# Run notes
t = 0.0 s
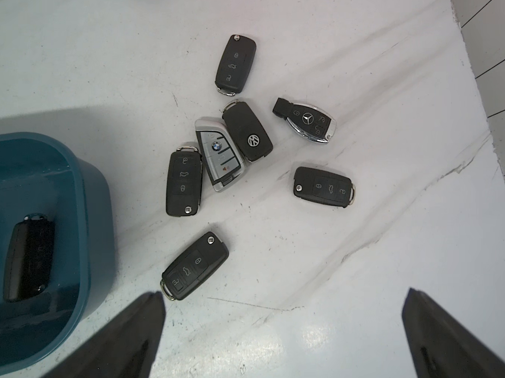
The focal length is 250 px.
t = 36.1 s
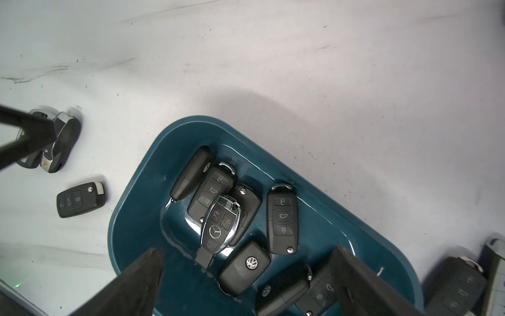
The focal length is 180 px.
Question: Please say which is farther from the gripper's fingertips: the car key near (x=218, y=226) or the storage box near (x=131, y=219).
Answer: The storage box.

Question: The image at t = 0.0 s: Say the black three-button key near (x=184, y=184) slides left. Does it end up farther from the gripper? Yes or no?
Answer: Yes.

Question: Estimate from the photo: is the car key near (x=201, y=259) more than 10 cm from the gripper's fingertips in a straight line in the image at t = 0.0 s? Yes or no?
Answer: Yes.

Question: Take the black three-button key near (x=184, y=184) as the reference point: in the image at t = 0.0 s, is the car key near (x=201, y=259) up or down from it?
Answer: Down.

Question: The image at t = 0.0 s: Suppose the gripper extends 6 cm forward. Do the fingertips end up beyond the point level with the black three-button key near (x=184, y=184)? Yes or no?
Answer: No.

